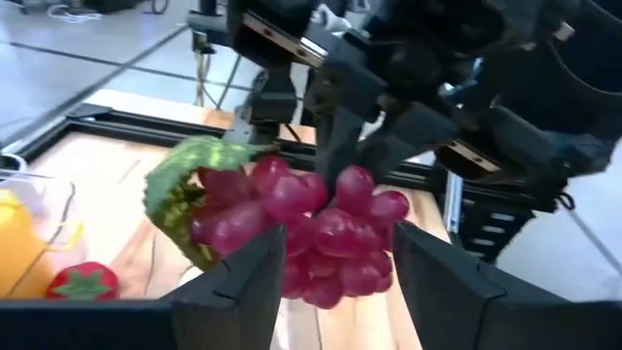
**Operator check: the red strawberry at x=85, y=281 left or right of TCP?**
The red strawberry at x=85, y=281? left.

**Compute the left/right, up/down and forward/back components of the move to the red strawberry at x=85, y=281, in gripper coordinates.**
It's 24.7 cm to the left, 15.5 cm down and 16.8 cm forward in the gripper's frame.

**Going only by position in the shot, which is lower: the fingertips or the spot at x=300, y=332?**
The spot at x=300, y=332 is lower in the shot.

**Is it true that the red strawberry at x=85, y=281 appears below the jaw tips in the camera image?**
Yes.

